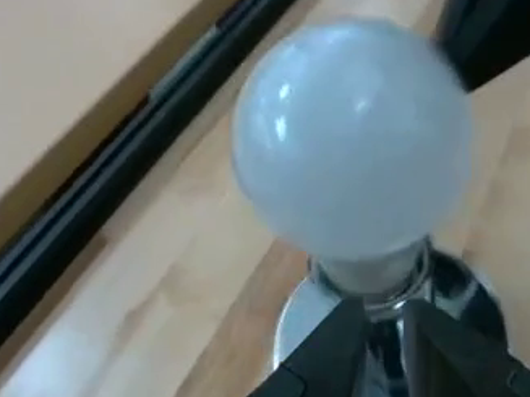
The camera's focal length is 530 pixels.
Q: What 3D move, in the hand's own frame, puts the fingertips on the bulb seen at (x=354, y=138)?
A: Left 0.3 in, up 1.4 in and forward 0.5 in.
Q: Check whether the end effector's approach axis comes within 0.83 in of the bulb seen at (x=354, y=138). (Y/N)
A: N.
